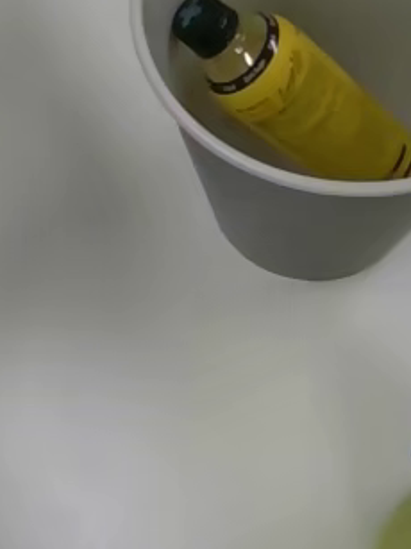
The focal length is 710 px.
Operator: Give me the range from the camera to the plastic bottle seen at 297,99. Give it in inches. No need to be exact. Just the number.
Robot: 17
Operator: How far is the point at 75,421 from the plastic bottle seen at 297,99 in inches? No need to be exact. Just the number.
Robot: 11
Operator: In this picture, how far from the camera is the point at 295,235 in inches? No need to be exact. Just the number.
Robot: 15
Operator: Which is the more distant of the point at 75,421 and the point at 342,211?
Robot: point at 75,421
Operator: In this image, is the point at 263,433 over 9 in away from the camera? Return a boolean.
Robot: true
